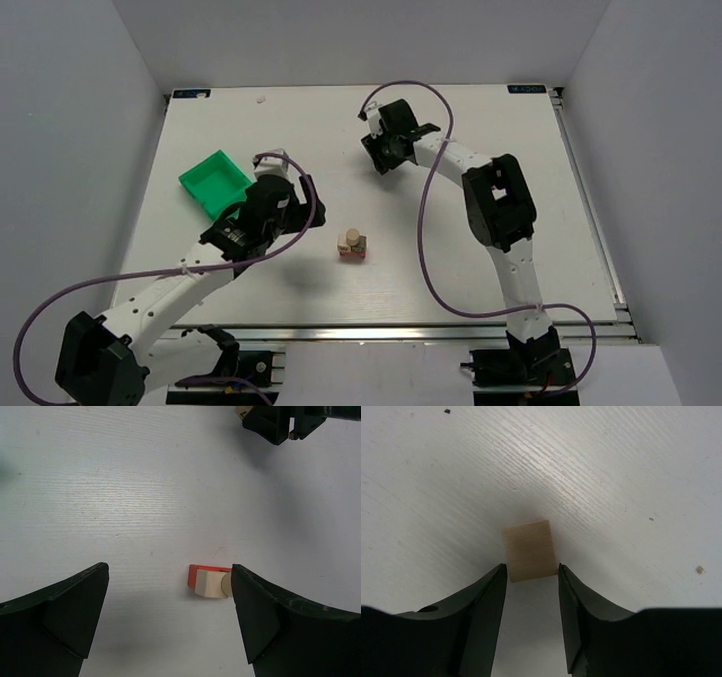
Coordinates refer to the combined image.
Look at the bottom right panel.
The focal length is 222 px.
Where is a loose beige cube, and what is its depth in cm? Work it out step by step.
Position in the image: (529, 549)
Opposite edges: (524, 524), (534, 578)
Span in the image = √((534 - 524)² + (578 - 524)²) = 55 px
Physical span ≈ 3.7 cm
Depth = focal length · physical span / span in the image = 222 · 3.7 / 55 = 14.9 cm
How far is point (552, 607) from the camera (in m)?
0.162
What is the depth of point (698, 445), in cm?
14.2
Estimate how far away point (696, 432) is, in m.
0.140
